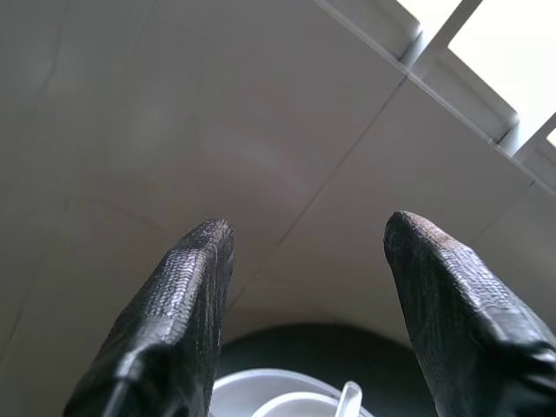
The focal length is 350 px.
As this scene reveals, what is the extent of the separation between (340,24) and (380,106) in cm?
8.0

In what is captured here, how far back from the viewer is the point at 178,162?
0.330m

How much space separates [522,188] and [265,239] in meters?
0.287

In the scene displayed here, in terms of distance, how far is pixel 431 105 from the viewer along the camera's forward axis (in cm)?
32.7

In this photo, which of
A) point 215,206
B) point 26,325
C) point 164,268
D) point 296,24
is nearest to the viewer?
point 164,268

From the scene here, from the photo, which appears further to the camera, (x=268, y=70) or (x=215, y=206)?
(x=215, y=206)

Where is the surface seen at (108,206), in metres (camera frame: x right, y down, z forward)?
(-0.169, 0.002, 0.349)

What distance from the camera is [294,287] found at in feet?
1.400

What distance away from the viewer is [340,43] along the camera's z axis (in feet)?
0.953

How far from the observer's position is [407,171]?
36.0cm

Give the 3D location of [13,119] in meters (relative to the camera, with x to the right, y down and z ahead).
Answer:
(-0.226, -0.073, 0.299)

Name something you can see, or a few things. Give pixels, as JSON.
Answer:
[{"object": "white spoon handle", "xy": [347, 400]}]

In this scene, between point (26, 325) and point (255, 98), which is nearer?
point (255, 98)

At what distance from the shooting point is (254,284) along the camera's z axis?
1.377 feet

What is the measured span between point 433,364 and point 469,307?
0.064 ft

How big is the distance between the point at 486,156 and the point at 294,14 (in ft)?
0.787

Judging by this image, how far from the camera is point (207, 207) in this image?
0.359 metres

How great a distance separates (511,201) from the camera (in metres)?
0.391
